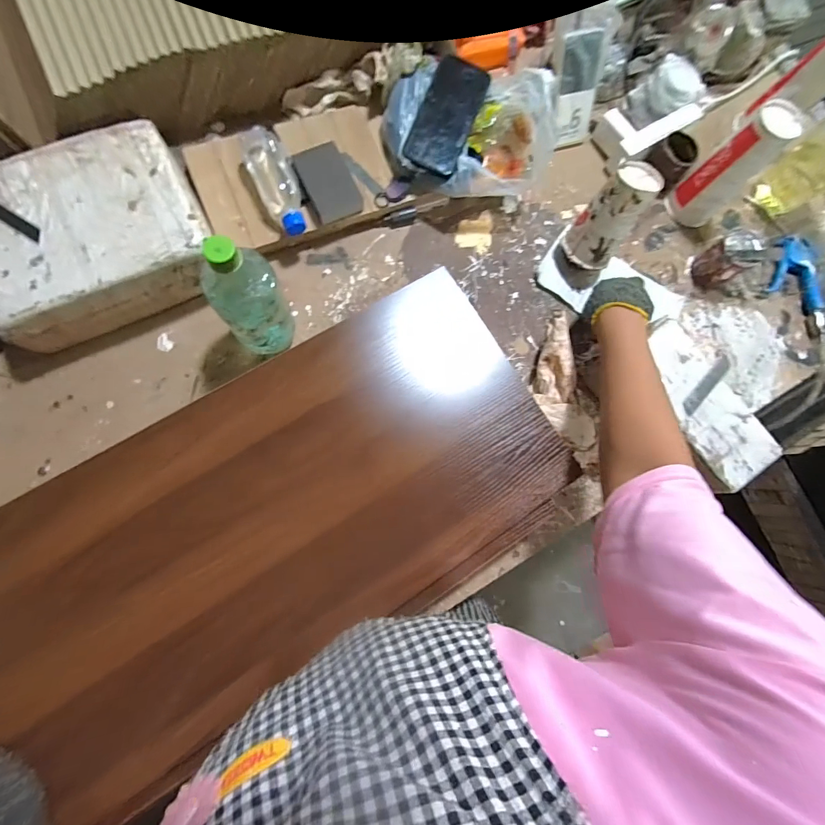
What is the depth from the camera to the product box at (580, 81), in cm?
63.4
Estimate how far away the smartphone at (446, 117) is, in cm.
57.2
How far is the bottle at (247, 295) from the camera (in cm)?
47.3
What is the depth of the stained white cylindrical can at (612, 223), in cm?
56.8
